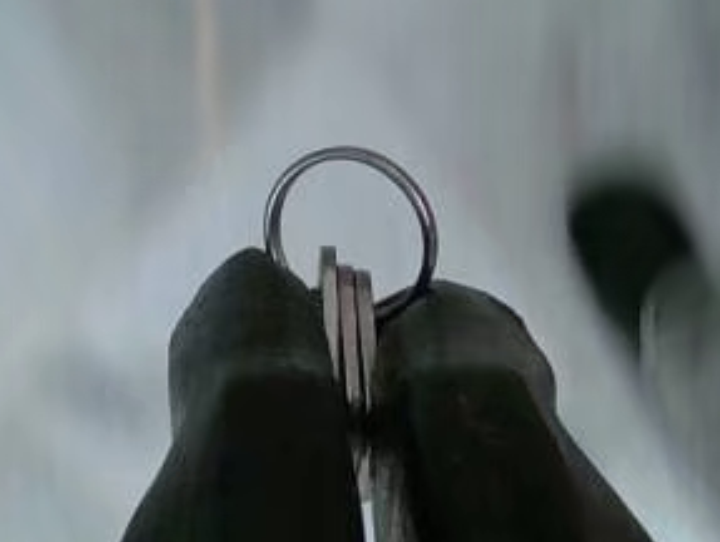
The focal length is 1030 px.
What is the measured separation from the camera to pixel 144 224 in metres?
0.67

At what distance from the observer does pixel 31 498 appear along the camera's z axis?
28.16 inches

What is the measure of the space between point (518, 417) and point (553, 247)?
1.851 feet

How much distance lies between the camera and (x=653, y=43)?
0.60 m

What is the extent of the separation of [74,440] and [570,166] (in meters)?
0.38

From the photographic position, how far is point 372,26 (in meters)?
0.62

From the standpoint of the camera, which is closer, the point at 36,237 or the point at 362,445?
the point at 362,445

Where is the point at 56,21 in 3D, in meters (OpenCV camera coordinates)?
(-0.206, -0.169, 0.670)

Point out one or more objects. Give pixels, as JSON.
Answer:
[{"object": "metal key ring", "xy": [349, 222]}]

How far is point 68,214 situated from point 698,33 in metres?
0.41

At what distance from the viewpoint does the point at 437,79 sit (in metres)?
0.62

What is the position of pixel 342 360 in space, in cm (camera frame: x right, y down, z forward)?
(-0.2, 0.8, 8.8)

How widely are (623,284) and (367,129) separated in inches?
7.12

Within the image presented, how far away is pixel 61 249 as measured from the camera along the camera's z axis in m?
0.68

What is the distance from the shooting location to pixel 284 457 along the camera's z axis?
6.4 cm

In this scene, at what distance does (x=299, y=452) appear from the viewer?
6.4 centimetres
